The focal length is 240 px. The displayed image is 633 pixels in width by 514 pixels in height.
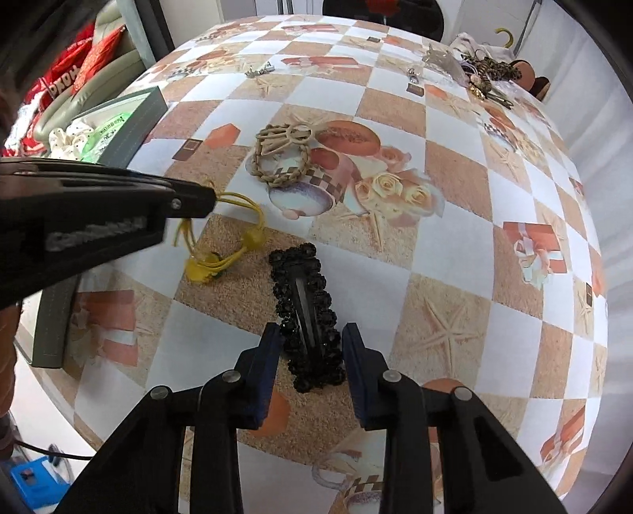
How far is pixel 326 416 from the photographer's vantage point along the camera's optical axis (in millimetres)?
114

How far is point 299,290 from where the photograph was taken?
12.8 cm

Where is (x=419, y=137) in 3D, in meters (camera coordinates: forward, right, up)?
(0.175, 0.096, 0.116)

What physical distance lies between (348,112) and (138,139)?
0.680ft

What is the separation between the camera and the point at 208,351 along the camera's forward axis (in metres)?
0.125

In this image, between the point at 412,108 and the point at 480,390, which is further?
the point at 412,108

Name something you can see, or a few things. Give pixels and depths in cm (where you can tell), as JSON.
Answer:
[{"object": "black beaded hair clip", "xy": [305, 308], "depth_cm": 12.4}, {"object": "bracelet", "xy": [222, 253]}]

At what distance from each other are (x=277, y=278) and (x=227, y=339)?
4.5cm

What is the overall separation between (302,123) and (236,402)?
0.652ft

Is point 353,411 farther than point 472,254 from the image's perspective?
No

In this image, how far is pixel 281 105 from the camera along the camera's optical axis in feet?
0.612

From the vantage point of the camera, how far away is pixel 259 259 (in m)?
0.141

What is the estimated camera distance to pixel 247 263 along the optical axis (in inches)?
5.53

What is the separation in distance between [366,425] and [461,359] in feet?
0.313

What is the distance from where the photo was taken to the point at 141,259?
142 mm

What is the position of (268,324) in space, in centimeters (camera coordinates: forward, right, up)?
(11.4, -2.0, -2.6)

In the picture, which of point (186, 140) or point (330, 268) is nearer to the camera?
point (330, 268)

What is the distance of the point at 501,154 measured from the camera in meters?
0.176
